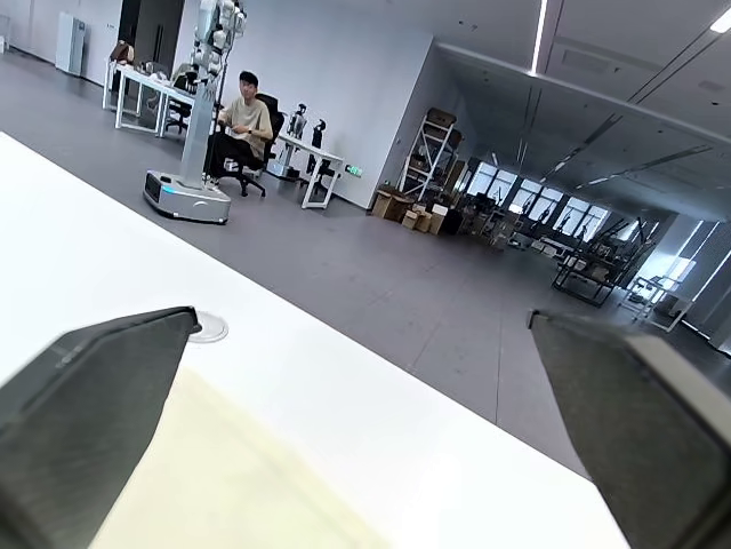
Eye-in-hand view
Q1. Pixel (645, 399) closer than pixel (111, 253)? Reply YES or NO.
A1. YES.

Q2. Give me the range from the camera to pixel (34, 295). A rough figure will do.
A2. 32 cm.

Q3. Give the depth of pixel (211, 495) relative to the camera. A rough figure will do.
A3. 22 cm.

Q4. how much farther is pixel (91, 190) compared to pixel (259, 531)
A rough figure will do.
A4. 37 cm.

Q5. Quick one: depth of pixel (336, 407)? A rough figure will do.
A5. 33 cm.

